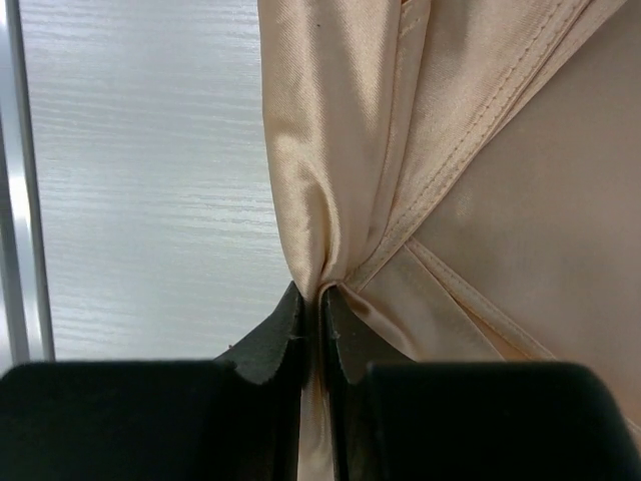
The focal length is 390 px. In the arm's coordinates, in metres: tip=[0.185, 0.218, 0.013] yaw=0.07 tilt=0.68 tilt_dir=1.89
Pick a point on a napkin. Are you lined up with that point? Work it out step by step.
Napkin: at (401, 151)
Going straight down, the gripper lands at: (313, 296)
Gap right in the picture ≈ 0.031 m
Gap up in the picture ≈ 0.054 m
Picture right, in the arm's axes = (cos(yaw), sin(yaw)) = (cos(0.07), sin(0.07)) = (0.998, 0.070)
Picture up, in the arm's axes = (-sin(yaw), cos(yaw)) = (-0.070, 0.998)
Move = gap right × picture right + gap up × picture up = 0.031 × (0.998, 0.070) + 0.054 × (-0.070, 0.998) = (0.027, 0.056) m
Goal = tip + move = (0.185, 0.218) + (0.027, 0.056) = (0.212, 0.274) m
Distance to move = √(0.027² + 0.056²) = 0.062 m
Lined up (within 0.02 m)? 0.062 ≥ 0.02, so no
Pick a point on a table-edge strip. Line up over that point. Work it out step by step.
Table-edge strip: at (19, 200)
Going straight down, the gripper lands at: (313, 296)
Gap right in the picture ≈ -0.138 m
Gap up in the picture ≈ 0.034 m
Picture right, in the arm's axes = (cos(yaw), sin(yaw)) = (cos(0.07), sin(0.07)) = (0.998, 0.070)
Picture up, in the arm's axes = (-sin(yaw), cos(yaw)) = (-0.070, 0.998)
Move = gap right × picture right + gap up × picture up = -0.138 × (0.998, 0.070) + 0.034 × (-0.070, 0.998) = (-0.140, 0.024) m
Goal = tip + move = (0.185, 0.218) + (-0.140, 0.024) = (0.045, 0.242) m
Distance to move = √((-0.140)² + 0.024²) = 0.142 m
Lined up to begin with (within 0.02 m)? 0.142 ≥ 0.02, so no
